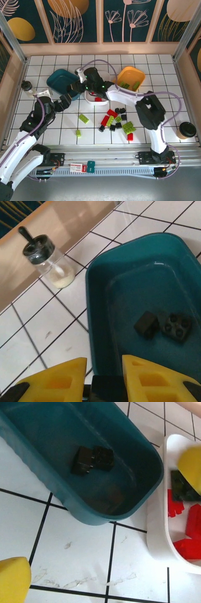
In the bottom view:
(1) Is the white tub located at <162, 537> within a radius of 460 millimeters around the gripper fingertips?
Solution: yes
